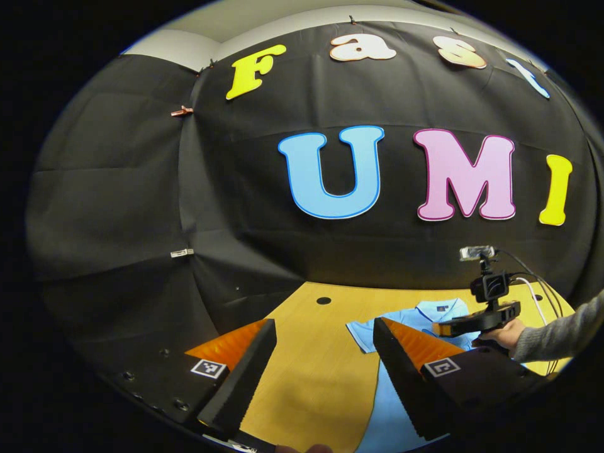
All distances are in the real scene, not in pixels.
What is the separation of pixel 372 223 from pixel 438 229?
0.216m

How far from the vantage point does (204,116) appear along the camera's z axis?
67.4 cm

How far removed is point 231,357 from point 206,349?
0.061 ft

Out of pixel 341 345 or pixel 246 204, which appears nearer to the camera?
pixel 341 345

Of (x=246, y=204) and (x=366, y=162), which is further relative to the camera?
(x=246, y=204)

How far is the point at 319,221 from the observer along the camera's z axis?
654mm

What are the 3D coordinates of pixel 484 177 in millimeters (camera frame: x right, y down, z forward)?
(529, -171, 392)

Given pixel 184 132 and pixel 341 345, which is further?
pixel 184 132

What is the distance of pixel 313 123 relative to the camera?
551 mm

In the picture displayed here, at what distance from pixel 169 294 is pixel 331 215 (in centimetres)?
71.1

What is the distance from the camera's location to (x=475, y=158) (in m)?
0.387

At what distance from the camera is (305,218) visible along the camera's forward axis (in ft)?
2.195

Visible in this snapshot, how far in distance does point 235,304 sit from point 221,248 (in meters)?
0.295

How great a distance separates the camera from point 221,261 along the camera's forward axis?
0.767 metres

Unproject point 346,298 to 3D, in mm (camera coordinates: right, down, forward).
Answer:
(151, 282, 639)

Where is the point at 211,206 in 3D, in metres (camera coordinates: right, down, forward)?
(-0.371, -0.092, 0.757)

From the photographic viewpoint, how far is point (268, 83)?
1.833 feet

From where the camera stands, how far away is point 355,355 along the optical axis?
370mm

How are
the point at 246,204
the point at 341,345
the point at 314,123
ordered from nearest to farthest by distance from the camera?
1. the point at 341,345
2. the point at 314,123
3. the point at 246,204

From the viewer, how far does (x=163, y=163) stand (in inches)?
24.44

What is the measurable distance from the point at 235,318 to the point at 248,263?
33.0cm

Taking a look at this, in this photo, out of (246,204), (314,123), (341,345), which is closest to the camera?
(341,345)

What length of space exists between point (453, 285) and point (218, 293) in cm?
94.6
